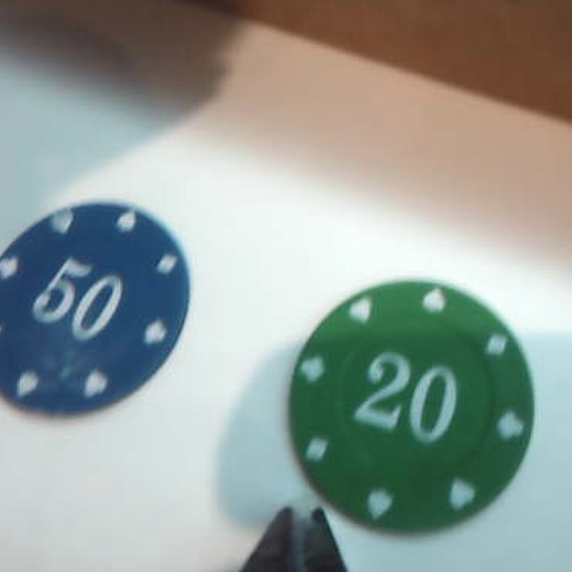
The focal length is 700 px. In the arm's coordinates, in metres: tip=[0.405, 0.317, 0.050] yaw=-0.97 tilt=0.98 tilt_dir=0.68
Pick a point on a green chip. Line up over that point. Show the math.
Green chip: at (412, 403)
Spot straight below the gripper: (317, 515)
Error right in the image ≈ 0.015 m
Error up in the image ≈ 0.016 m
Image right, in the arm's axes = (cos(yaw), sin(yaw)) = (cos(-0.97), sin(-0.97)) = (0.565, -0.825)
Image up, in the arm's axes = (-sin(yaw), cos(yaw)) = (0.825, 0.565)
Move = error right · image right + error up · image up = 0.015 · (0.565, -0.825) + 0.016 · (0.825, 0.565) = (0.022, -0.003) m
Target = tip + move = (0.405, 0.317) + (0.022, -0.003) = (0.427, 0.314) m
Length of the move = √(0.022² + (-0.003)²) = 0.022 m
Lined up to begin with (within 0.02 m)? 0.022 ≥ 0.02, so no
